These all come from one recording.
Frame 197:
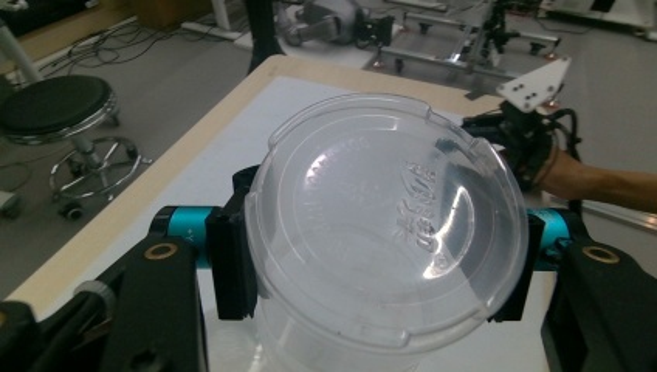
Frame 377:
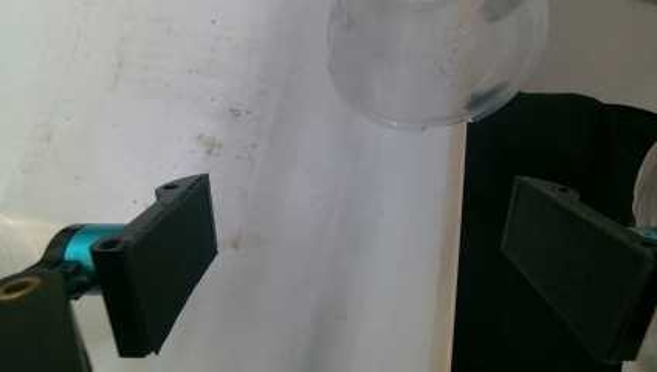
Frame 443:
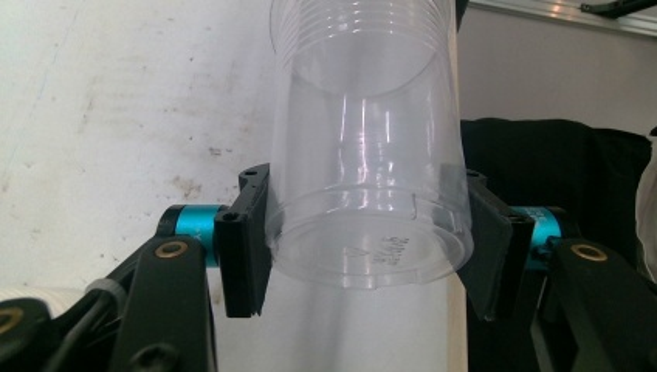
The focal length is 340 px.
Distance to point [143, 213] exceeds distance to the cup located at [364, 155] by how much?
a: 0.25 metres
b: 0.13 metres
b: 0.13 metres

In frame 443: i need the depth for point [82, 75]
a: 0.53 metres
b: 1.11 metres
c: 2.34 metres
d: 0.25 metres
d: 0.25 metres

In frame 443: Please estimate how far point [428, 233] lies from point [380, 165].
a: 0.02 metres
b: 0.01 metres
a: 0.02 metres

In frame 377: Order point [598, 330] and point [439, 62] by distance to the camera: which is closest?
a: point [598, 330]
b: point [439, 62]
a: point [598, 330]

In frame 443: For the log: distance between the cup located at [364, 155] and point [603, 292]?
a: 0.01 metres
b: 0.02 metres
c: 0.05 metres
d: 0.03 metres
c: 0.05 metres

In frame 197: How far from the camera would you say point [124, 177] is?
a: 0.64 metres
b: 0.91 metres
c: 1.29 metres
c: 1.29 metres

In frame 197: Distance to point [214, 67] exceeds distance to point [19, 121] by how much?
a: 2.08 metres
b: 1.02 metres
b: 1.02 metres

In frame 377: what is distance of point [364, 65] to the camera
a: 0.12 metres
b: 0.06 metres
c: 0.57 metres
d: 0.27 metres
d: 0.27 metres

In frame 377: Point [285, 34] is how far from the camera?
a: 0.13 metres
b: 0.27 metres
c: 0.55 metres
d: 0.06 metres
b: 0.27 metres

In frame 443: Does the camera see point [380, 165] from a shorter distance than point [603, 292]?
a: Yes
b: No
b: No

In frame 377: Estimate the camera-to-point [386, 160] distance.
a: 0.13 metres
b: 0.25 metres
b: 0.25 metres

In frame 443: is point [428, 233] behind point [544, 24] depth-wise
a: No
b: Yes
a: No

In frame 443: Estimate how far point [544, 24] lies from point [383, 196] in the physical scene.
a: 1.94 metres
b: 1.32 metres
b: 1.32 metres

